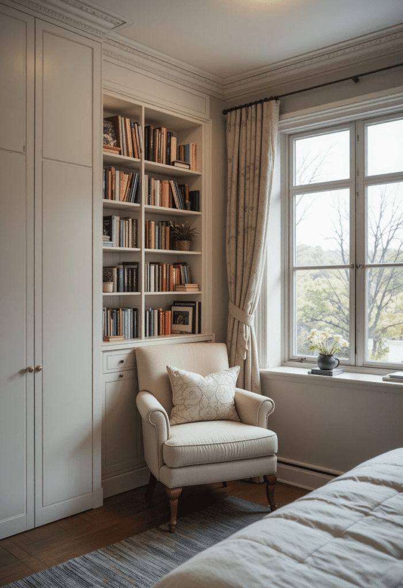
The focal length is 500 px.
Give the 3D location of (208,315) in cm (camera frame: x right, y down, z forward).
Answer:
(6, 17, 407)

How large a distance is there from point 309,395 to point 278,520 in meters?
2.24

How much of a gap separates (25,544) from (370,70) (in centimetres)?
360

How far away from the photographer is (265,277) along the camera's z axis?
155 inches

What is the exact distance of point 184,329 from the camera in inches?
157

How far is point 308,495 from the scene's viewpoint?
164 cm

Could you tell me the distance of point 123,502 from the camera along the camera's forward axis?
326cm

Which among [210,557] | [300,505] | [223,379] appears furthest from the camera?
[223,379]

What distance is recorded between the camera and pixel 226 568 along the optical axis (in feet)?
3.80

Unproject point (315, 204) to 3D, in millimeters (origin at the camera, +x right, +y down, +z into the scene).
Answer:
(891, -696, 3906)

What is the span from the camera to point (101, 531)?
2.83 meters

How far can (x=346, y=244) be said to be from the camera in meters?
3.72

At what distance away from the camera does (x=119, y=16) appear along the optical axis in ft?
10.1

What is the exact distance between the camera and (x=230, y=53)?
11.7ft

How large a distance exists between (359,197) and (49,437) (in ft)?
8.68

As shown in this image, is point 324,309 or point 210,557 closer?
point 210,557

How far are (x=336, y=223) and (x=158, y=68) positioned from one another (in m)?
1.74

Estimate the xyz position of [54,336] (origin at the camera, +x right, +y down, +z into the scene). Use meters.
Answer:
(-0.86, 0.25, 2.95)

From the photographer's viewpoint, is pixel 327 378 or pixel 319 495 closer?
pixel 319 495

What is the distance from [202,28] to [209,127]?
0.93 metres

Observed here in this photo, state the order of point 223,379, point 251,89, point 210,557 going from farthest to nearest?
1. point 251,89
2. point 223,379
3. point 210,557

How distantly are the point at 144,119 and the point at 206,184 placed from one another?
2.42 feet

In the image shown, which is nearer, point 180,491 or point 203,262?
point 180,491
